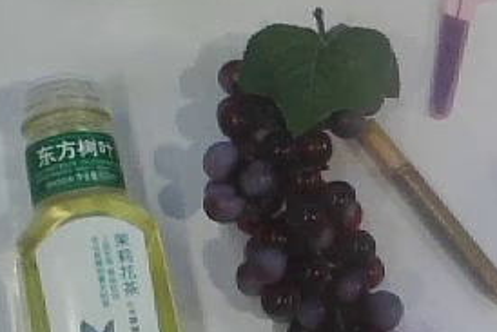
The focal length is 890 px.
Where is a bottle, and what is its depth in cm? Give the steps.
Location: (97, 280)
Endpoints: (27, 313), (168, 287)
Span in pixels = √((168 − 27)² + (313 − 287)²) = 143 px
Physical span ≈ 5.7 cm
Depth = focal length × physical span ÷ span in pixels = 890 × 5.7 ÷ 143 = 35.5 cm
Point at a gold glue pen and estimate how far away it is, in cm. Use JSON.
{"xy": [374, 140], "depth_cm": 48.9}
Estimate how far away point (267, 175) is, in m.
0.403
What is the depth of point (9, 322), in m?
0.413
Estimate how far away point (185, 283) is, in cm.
44.3
